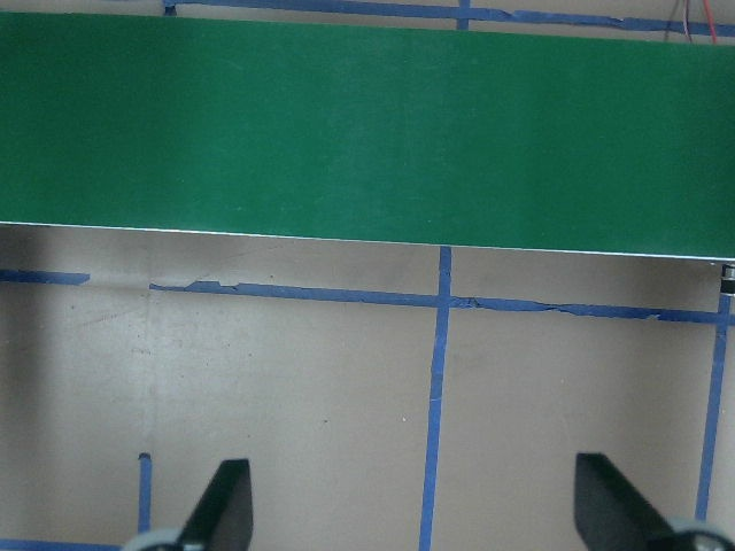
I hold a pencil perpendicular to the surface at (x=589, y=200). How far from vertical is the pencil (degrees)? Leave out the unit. 3
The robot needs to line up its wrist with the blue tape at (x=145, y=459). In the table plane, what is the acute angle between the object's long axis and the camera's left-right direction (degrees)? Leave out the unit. 88
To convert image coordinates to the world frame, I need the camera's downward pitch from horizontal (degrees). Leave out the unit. 86
